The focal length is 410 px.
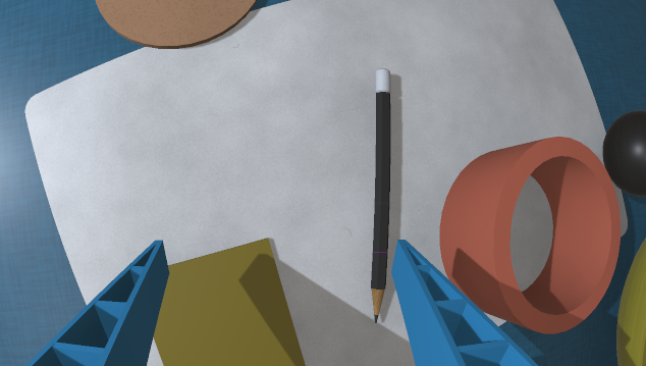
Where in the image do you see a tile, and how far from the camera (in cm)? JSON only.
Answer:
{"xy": [225, 321], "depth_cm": 17.7}

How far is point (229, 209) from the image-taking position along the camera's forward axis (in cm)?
18.4

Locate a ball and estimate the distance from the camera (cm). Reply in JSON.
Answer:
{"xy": [640, 153], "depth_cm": 19.6}

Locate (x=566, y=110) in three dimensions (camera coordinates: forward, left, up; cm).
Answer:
(23.5, -16.3, 4.8)

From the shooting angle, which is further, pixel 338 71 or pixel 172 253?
pixel 338 71

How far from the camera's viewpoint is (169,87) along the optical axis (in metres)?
0.18

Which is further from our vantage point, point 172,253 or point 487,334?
point 172,253

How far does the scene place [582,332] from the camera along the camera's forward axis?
0.754 feet

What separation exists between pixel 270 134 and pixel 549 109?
0.583 ft

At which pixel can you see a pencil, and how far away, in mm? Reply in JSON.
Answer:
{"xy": [381, 189], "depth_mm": 193}

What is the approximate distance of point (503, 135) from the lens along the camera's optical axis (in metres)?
0.22

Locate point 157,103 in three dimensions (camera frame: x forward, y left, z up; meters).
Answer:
(0.180, 0.078, 0.039)

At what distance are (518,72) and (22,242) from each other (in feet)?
0.97

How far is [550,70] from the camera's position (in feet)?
0.77

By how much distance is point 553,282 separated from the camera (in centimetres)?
20.5

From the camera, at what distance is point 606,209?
181mm

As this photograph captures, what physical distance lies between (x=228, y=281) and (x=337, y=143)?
84 millimetres

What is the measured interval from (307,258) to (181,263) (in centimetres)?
5.9

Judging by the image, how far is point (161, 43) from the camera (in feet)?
0.58
